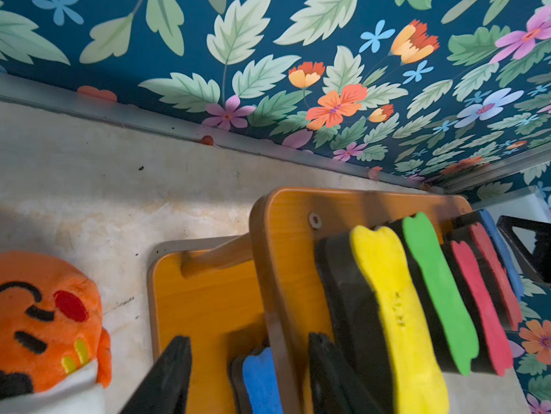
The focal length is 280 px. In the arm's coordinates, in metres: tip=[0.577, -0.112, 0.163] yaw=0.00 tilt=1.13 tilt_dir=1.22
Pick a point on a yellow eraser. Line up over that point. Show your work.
Yellow eraser: pixel (398, 319)
Going straight down, the gripper lands at: (136, 359)
Error right in the image ~ 0.045 m
Error up in the image ~ 0.009 m
Image right, in the arm's axes = (cos(yaw), sin(yaw)) = (cos(0.00), sin(0.00)) = (1.000, 0.000)
Image up, in the arm's axes = (-sin(yaw), cos(yaw)) = (0.000, 1.000)
Move = error right * image right + error up * image up = 0.045 * (1.000, 0.000) + 0.009 * (0.000, 1.000) = (0.045, 0.009) m
Target = tip + move = (0.577, -0.112) + (0.045, 0.009) = (0.622, -0.103) m
Length of the move = sqrt(0.045**2 + 0.009**2) = 0.046 m
Already lined up (within 0.02 m)? 0.046 >= 0.02, so no
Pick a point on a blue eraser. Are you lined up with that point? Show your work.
Blue eraser: pixel (263, 387)
Going straight down, the gripper lands at: (136, 359)
Error right in the image ~ 0.094 m
Error up in the image ~ -0.017 m
Image right, in the arm's axes = (cos(yaw), sin(yaw)) = (cos(0.00), sin(0.00)) = (1.000, 0.000)
Image up, in the arm's axes = (-sin(yaw), cos(yaw)) = (0.000, 1.000)
Move = error right * image right + error up * image up = 0.094 * (1.000, 0.000) + (-0.017) * (0.000, 1.000) = (0.094, -0.017) m
Target = tip + move = (0.577, -0.112) + (0.094, -0.017) = (0.671, -0.129) m
Length of the move = sqrt(0.094**2 + (-0.017)**2) = 0.096 m
Lined up (within 0.02 m)? 0.096 >= 0.02, so no
